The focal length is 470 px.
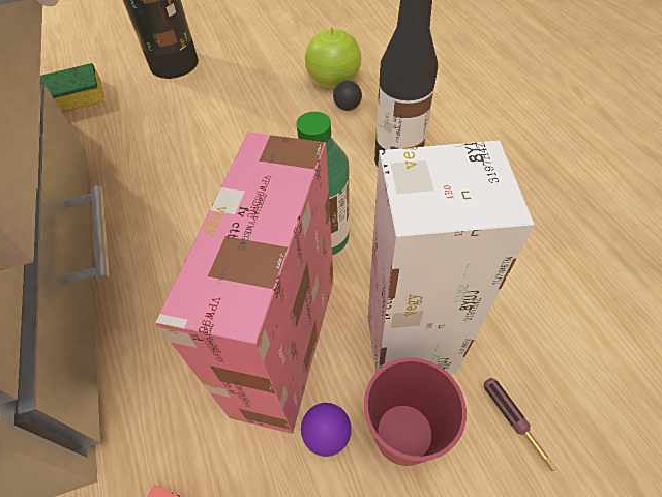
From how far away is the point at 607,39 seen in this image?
0.737 metres

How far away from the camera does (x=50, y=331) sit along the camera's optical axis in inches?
14.59

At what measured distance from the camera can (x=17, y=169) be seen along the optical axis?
0.223 m

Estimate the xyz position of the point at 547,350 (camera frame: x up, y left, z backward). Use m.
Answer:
(-0.098, -0.208, -0.454)

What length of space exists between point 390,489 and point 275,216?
25.1 centimetres

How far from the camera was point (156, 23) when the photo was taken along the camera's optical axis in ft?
2.127

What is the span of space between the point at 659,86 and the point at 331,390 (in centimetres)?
63.2

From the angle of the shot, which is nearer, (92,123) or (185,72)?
(92,123)

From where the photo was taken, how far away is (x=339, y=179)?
43.5 cm

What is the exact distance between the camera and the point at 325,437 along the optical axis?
1.239 feet

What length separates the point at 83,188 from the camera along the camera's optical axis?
0.552 metres

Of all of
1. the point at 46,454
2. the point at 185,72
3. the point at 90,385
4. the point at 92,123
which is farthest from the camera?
the point at 185,72

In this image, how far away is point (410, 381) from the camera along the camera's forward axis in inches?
15.39

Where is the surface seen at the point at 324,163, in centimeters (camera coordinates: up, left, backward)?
(6.3, 0.5, -35.0)

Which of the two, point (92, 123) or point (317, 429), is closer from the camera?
point (317, 429)

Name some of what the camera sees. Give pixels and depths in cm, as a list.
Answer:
- ball (348, 95): 63.1 cm
- sponge (74, 87): 66.6 cm
- cup (414, 411): 42.2 cm
- screwdriver (514, 416): 40.7 cm

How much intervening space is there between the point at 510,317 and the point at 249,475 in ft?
0.946

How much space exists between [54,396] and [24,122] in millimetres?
207
